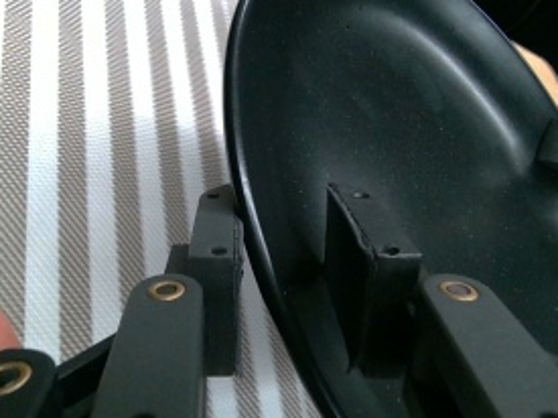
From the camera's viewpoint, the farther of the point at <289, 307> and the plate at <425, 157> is the plate at <425, 157>.
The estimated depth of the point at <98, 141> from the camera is 188 millimetres.
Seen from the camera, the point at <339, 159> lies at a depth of 154 millimetres.
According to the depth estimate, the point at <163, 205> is 197 millimetres from the camera.
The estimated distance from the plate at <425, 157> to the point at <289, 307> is 122 millimetres.
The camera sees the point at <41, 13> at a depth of 194 millimetres.
